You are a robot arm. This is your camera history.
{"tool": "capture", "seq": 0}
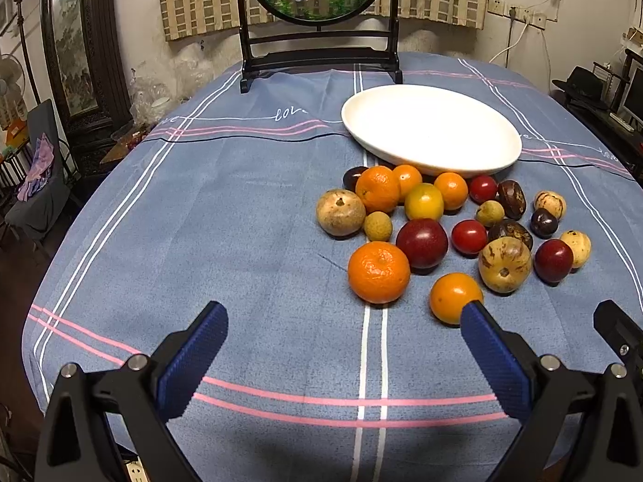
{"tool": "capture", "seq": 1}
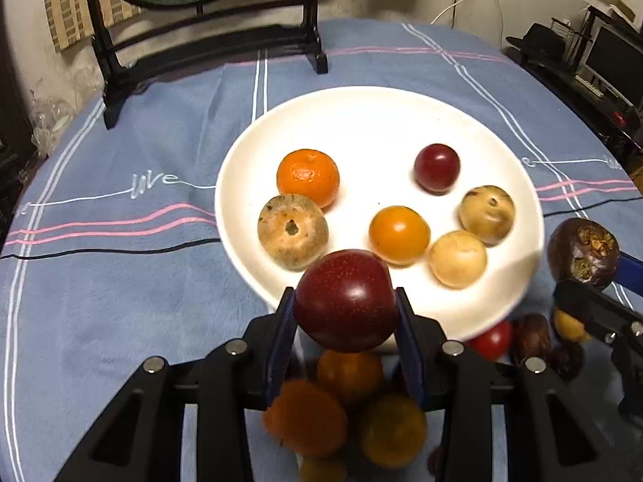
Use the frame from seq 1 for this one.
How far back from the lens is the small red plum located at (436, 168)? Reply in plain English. It's roughly 20.8 centimetres from the lens.
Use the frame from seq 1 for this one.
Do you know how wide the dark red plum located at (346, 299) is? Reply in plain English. That'd be about 3.7 centimetres.
